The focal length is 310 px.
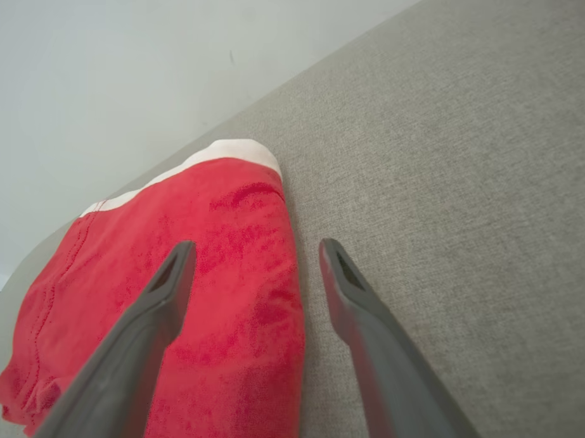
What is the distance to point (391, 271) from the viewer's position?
0.115 metres

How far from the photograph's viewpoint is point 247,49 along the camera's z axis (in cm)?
46.6

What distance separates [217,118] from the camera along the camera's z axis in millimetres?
562

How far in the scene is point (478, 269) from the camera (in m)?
0.106

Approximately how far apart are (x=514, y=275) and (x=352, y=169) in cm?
7.3

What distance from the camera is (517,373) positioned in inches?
3.52

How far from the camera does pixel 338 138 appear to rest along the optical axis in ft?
0.534

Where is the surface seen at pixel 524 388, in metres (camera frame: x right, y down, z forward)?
(0.063, 0.046, 0.087)

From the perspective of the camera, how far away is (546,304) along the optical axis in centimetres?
9.5

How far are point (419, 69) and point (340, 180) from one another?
78 mm

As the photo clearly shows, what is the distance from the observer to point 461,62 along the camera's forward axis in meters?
0.157

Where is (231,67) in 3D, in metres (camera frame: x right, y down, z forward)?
(-0.098, -0.243, 0.489)

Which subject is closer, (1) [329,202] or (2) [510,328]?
(2) [510,328]

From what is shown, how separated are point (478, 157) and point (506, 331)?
0.215ft

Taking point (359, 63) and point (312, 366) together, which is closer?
point (312, 366)

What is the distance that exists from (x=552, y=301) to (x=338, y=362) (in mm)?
67

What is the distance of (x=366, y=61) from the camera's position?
0.193 metres

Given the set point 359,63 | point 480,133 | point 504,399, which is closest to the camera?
point 504,399

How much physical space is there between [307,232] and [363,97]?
0.281ft

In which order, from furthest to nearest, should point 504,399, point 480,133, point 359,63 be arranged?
point 359,63, point 480,133, point 504,399

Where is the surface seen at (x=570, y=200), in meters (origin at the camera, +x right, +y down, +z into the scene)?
(0.091, -0.006, 0.106)
